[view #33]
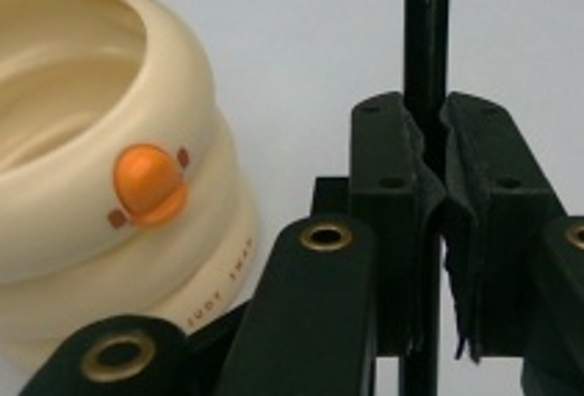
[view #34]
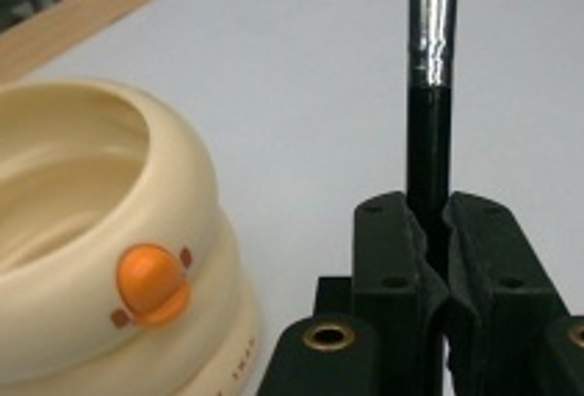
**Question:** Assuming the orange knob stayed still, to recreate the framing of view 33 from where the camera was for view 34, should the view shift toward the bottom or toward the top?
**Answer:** toward the bottom

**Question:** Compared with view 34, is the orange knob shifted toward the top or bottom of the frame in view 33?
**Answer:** top

